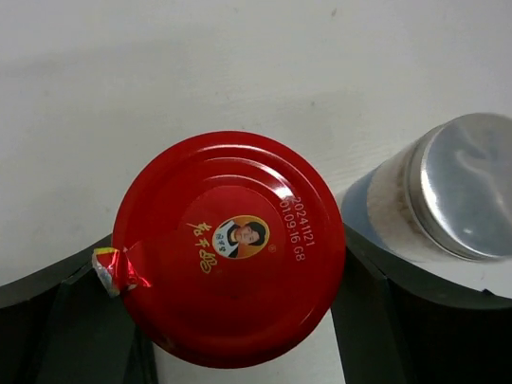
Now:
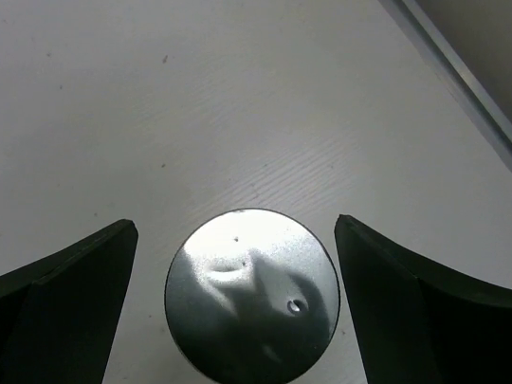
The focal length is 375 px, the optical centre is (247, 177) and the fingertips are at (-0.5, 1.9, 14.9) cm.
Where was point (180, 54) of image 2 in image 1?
[347, 14]
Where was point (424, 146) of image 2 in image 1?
out of view
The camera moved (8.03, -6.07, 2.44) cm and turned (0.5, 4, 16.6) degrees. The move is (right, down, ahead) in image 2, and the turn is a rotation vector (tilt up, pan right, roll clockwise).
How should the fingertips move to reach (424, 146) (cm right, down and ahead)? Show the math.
Same point in image 1: out of view, so can't triangulate
Estimated depth ≈ 29.6 cm
Right of the camera = (x - centre x) × depth / focal length = (424 - 247) × 29.6 / 375 = 14.0 cm
Down from the camera = (y - centre y) × depth / focal length = (146 - 177) × 29.6 / 375 = -2.4 cm
From the fingertips = (right, down, depth) - fingertips = (14.0, -2.4, 29.6) - (-0.5, 1.9, 14.9) = (14.5, -4.3, 14.7) cm
Between the fingers? no
